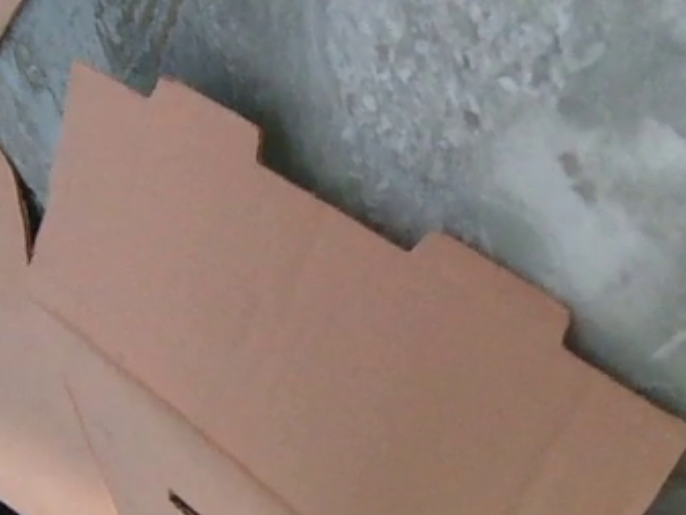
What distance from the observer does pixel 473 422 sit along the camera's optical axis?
0.280 feet

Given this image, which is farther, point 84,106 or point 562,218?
point 84,106

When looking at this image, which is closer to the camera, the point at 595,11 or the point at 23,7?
the point at 595,11

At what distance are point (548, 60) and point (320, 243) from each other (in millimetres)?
38

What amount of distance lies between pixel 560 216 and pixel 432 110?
0.058 ft

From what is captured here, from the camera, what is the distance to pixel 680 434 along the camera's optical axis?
0.230ft

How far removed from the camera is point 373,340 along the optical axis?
0.306ft

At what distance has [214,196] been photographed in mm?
107

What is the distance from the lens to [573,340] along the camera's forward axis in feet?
0.260

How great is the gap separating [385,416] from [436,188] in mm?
28

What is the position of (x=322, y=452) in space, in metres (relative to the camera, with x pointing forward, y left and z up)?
(0.101, 0.003, -0.025)

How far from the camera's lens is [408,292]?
0.090 meters

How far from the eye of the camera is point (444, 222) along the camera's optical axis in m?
0.087

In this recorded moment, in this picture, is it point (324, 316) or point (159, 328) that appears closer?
point (324, 316)

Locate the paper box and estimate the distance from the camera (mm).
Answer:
(345,395), 97 mm

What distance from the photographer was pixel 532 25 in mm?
68

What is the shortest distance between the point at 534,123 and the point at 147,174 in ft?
0.200

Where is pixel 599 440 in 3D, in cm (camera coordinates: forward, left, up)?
(7.6, -2.6, -1.8)
